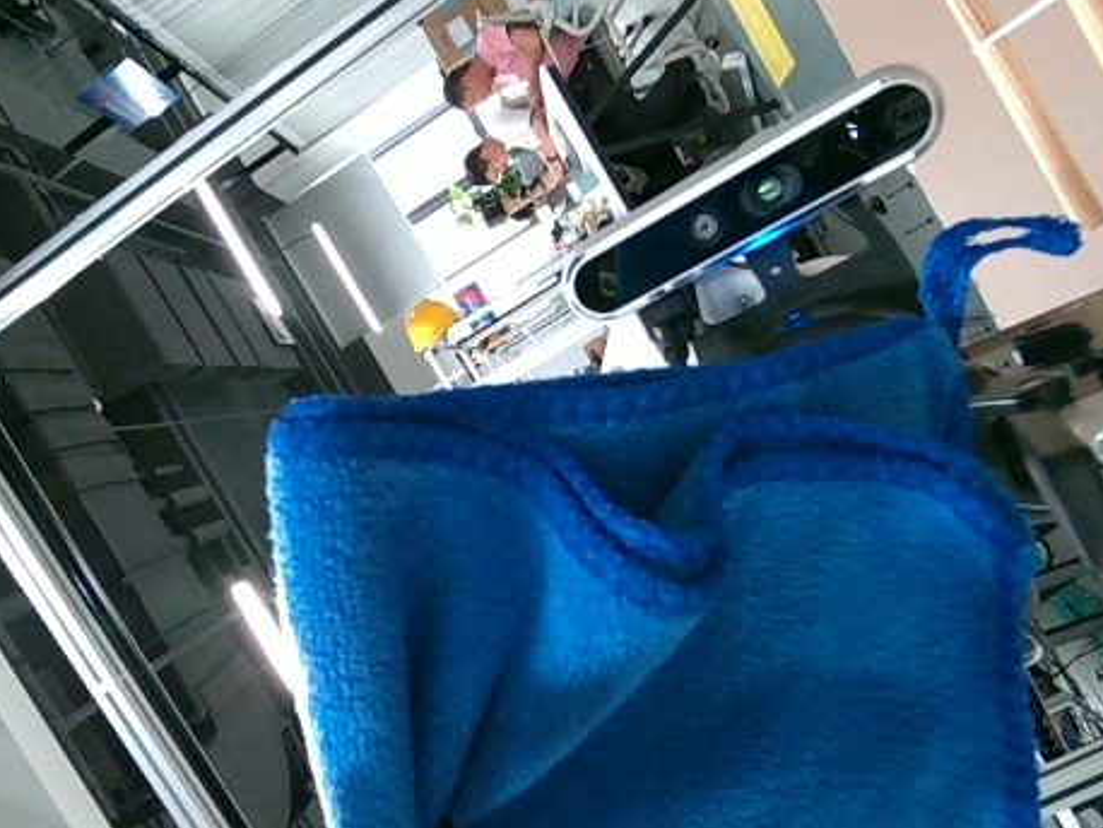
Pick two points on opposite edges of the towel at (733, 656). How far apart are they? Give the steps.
Physical size ≈ 10.7 cm
Edge pixels: (303, 682), (1019, 640)
Size in pixels = √((1019 − 303)² + (682 − 640)²) = 717 px
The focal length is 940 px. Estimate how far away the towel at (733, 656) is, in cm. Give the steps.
Depth = focal length × physical size / size in pixels = 940 × 10.7 / 717 = 14.0 cm
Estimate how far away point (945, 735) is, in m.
0.14
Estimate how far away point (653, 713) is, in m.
0.14
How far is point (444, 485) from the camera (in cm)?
12.8
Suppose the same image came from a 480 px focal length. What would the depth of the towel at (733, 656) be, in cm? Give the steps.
Depth = focal length × physical size / size in pixels = 480 × 10.7 / 717 = 7.2 cm
